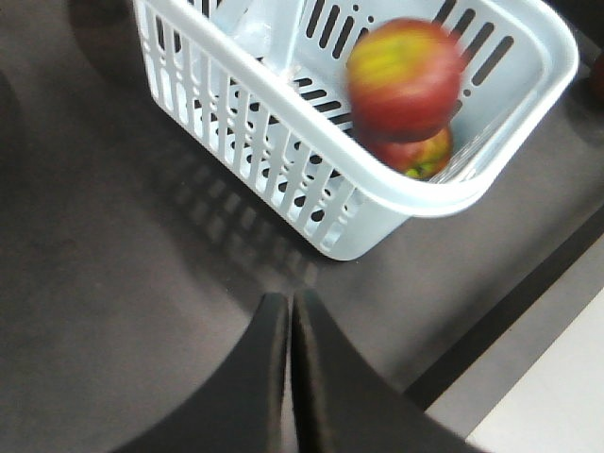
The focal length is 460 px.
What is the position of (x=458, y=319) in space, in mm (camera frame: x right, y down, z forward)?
(126, 83, 354)

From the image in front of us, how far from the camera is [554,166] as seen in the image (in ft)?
1.477

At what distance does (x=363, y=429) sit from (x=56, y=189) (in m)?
0.335

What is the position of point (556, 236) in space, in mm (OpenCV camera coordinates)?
(232, 23, 409)

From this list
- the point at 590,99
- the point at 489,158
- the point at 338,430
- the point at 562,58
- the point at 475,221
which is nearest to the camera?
the point at 338,430

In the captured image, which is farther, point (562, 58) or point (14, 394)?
point (562, 58)

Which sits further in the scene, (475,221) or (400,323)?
(475,221)

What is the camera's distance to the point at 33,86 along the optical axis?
15.02 inches

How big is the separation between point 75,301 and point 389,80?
253mm

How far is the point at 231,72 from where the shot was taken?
0.786 ft

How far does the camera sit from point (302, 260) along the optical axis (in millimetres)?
353

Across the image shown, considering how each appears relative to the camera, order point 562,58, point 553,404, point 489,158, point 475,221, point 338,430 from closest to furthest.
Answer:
point 338,430 → point 489,158 → point 562,58 → point 553,404 → point 475,221

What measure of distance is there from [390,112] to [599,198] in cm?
25.7

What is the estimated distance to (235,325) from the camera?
1.043 feet

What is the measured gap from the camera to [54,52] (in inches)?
15.84

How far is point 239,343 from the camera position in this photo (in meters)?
0.089

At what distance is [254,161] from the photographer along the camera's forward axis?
319 millimetres

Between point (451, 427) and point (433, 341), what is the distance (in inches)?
3.27

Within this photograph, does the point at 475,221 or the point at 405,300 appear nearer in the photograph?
the point at 405,300

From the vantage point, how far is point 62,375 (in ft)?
0.921

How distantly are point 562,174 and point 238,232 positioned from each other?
319 millimetres

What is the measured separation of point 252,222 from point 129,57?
19.3 centimetres

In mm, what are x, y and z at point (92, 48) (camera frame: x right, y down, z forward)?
(-175, -142, 411)
